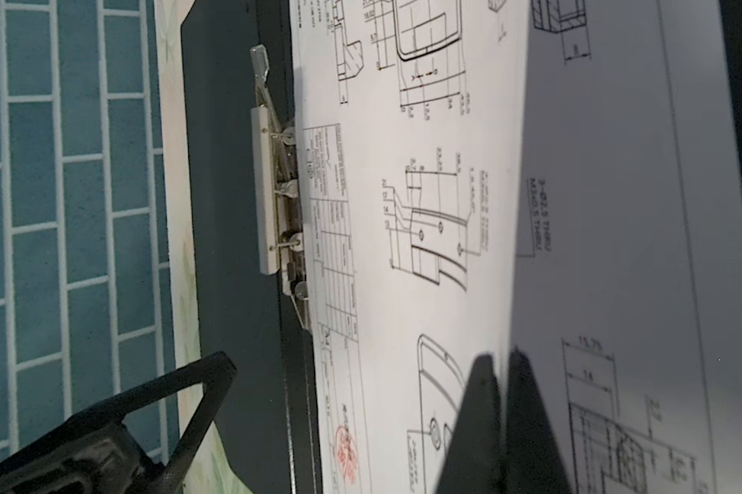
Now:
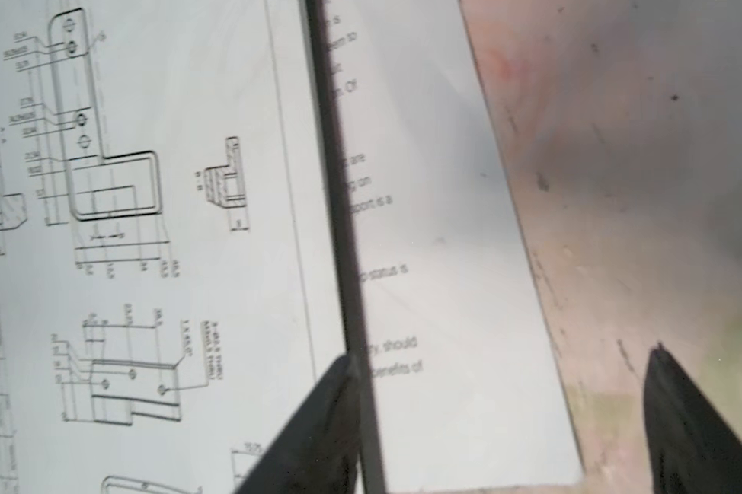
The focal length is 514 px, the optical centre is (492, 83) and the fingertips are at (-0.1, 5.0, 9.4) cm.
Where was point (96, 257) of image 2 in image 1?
[416, 98]
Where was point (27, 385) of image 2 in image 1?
[364, 229]
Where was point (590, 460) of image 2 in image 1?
out of view
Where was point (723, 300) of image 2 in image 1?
out of view
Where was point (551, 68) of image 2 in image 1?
out of view
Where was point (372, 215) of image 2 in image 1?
out of view
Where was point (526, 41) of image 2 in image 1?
out of view
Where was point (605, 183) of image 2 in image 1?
out of view
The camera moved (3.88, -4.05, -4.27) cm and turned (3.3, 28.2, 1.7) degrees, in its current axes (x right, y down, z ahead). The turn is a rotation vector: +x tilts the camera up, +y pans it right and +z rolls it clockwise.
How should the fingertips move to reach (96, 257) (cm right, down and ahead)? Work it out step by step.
Same point in image 1: (416, 98)
Lens distortion: small, but non-square pixels can throw off triangulation
Estimated depth ≈ 18.5 cm
Right of the camera ≈ -14.4 cm
Down from the camera ≈ 5.9 cm
From the fingertips = (right, down, depth) − fingertips = (-14.4, 5.9, 18.5) − (-0.1, 5.0, 9.4) = (-14.3, 0.9, 9.1) cm
Is that point where the fingertips would close? no
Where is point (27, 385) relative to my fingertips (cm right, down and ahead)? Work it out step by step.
Same point in image 1: (364, 229)
Lens distortion: small, but non-square pixels can throw off triangulation
Estimated depth ≈ 19.9 cm
Right of the camera ≈ -18.2 cm
Down from the camera ≈ 11.0 cm
From the fingertips = (right, down, depth) − fingertips = (-18.2, 11.0, 19.9) − (-0.1, 5.0, 9.4) = (-18.1, 6.0, 10.5) cm
Is that point where the fingertips would close? no
